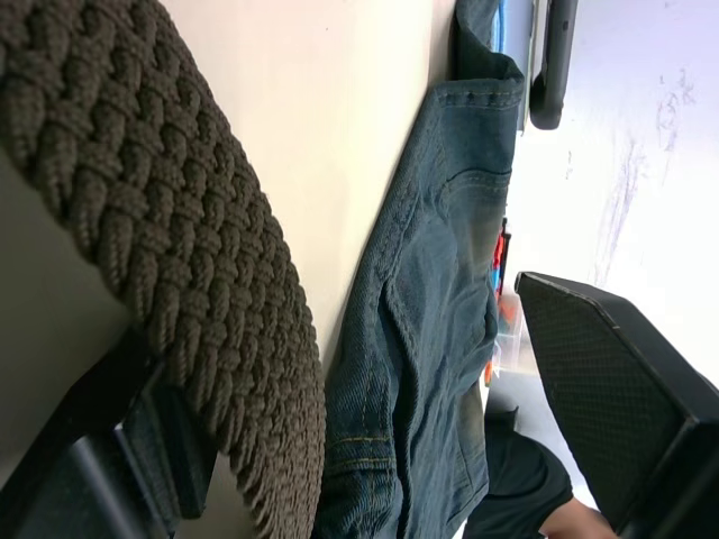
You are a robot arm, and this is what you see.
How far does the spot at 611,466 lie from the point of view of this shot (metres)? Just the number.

0.067

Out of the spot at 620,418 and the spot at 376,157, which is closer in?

spot at 620,418

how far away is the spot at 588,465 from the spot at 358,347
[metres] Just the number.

0.090

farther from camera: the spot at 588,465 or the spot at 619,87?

spot at 619,87

